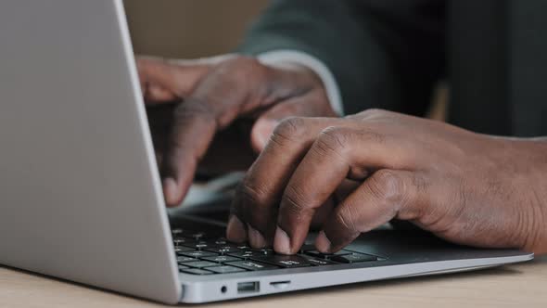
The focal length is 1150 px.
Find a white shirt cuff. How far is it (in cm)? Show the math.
Pixel: (311, 66)
Edges: (272, 50), (343, 106)
Size in pixels = √((343 − 272)² + (106 − 50)²) = 90 px
Physical size ≈ 7.3 cm
Distance from the camera = focal length × physical size / size in pixels = 1150 × 7.3 / 90 = 93.3 cm
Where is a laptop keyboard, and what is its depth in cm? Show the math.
Pixel: (248, 257)
Edges: (175, 251), (377, 259)
Size in pixels = √((377 − 175)² + (259 − 251)²) = 202 px
Physical size ≈ 9.9 cm
Distance from the camera = focal length × physical size / size in pixels = 1150 × 9.9 / 202 = 56.4 cm
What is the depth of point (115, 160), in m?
0.492
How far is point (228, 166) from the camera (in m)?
0.852
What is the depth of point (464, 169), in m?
0.596
